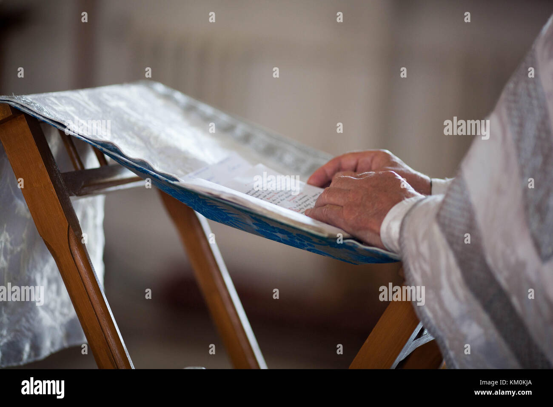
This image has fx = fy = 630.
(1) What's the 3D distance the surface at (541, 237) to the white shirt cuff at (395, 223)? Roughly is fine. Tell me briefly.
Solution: Looks like 160 mm.
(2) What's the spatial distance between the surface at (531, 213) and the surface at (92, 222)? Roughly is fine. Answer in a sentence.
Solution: The distance is about 731 mm.
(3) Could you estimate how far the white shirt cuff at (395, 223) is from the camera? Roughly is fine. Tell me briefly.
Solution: Around 735 mm.
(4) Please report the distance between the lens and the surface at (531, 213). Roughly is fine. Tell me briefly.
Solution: Somewhere near 650 mm.
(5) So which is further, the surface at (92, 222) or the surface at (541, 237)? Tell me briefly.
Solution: The surface at (92, 222), by depth.
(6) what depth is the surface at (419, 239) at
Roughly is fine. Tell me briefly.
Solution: Around 696 mm.
